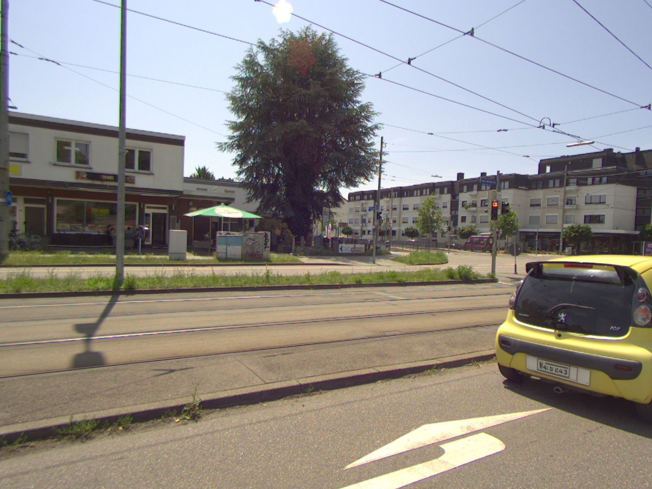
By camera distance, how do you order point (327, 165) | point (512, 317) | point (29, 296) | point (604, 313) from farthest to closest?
point (327, 165), point (29, 296), point (512, 317), point (604, 313)

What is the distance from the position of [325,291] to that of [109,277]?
17.0 feet

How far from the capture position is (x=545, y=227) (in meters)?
67.7

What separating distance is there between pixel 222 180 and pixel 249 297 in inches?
1675

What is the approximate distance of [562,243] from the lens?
68.3 meters

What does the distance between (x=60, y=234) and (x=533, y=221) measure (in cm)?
6864

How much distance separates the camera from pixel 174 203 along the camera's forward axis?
2982 cm

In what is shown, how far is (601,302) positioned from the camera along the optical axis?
4010mm

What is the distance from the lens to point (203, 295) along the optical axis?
9765 millimetres

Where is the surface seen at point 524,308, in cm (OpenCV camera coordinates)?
(216, 67, 468)

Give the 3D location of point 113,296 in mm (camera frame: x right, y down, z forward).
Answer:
(-4425, 1051, 9034)

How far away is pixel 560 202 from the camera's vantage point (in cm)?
6119

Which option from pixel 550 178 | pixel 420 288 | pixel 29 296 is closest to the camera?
pixel 29 296

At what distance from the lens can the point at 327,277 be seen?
504 inches

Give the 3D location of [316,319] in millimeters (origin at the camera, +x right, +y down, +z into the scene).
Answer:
(-178, 1274, 7620)

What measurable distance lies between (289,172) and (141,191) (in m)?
14.7

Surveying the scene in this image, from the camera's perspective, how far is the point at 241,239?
2300 cm

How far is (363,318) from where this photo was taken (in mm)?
7796

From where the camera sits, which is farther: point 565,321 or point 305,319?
point 305,319

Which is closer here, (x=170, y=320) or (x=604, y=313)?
(x=604, y=313)

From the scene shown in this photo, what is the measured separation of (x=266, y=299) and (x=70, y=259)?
12971mm

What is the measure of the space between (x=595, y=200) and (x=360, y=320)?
225ft

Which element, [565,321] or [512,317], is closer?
[565,321]
